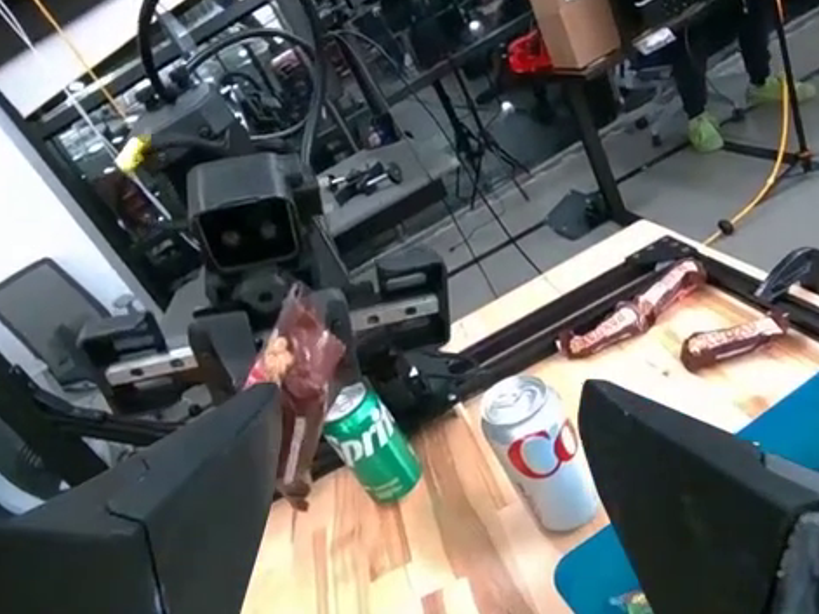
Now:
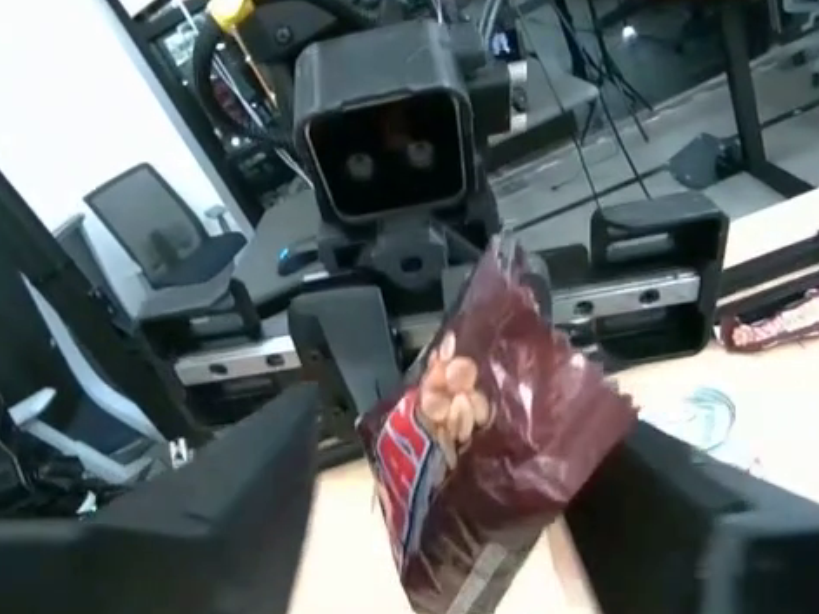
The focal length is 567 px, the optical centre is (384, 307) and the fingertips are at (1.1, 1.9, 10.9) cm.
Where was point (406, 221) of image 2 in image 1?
[260, 271]
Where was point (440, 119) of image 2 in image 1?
[279, 211]
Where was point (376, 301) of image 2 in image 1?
[243, 320]
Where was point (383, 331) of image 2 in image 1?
[249, 338]
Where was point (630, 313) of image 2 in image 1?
[405, 322]
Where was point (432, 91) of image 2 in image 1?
[271, 198]
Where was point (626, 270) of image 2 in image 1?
[399, 296]
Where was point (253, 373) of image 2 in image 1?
[161, 373]
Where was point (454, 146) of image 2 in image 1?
[288, 225]
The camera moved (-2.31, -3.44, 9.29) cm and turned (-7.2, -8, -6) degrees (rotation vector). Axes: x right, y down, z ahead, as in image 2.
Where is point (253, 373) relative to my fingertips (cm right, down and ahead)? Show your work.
Same point in image 1: (161, 373)
Lens distortion: small
Without the rotation = (161, 373) rotated by (7.2, 8, 6) degrees = (247, 282)
Shift in y = 282 - 373 = -91 px
Pixels from centre = 282 - 307 = -25 px
Depth = (focal length * move down - pixels from centre * move ahead) / shift = (567 * (-3.44) - (-25) * 9.29) / (-91) = (-1950.48 - (-232.25)) / (-91) = -1718.23 / (-91) = 18.9 cm
Right of the camera = (x - centre x) * depth / focal length = (253 - 384) * 18.9 / 567 = -4.4 cm
Down from the camera = (y - centre y) * depth / focal length = (373 - 307) * 18.9 / 567 = 2.2 cm
From the fingertips = (right, down, depth) - fingertips = (-4.4, 2.2, 18.9) - (1.1, 1.9, 10.9) = (-5.5, 0.3, 8.0) cm
Between the fingers? no
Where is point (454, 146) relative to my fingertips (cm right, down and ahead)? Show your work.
Same point in image 1: (288, 225)
Lens distortion: small
Without the rotation = (288, 225) rotated by (7.2, 8, 6) degrees = (379, 146)
Shift in x = 379 - 454 = -75 px
Pixels from centre = 379 - 384 = -5 px
Depth = (focal length * move right - pixels from centre * move ahead) / shift = (567 * (-2.31) - (-5) * 9.29) / (-75) = (-1309.77 - (-46.45)) / (-75) = -1263.32 / (-75) = 16.8 cm
Right of the camera = (x - centre x) * depth / focal length = (454 - 384) * 16.8 / 567 = 2.1 cm
Down from the camera = (y - centre y) * depth / focal length = (146 - 307) * 16.8 / 567 = -4.8 cm
From the fingertips = (right, down, depth) - fingertips = (2.1, -4.8, 16.8) - (1.1, 1.9, 10.9) = (1.0, -6.7, 5.9) cm
Between the fingers? no
